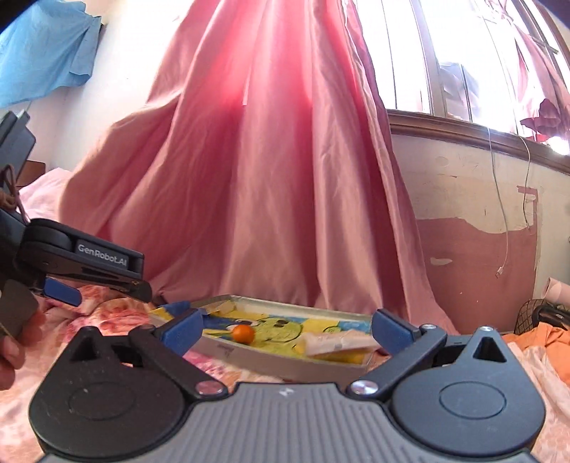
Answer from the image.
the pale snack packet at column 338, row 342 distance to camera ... 30 cm
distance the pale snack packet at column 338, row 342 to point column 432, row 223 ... 49 cm
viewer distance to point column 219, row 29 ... 48 cm
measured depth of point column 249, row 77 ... 56 cm
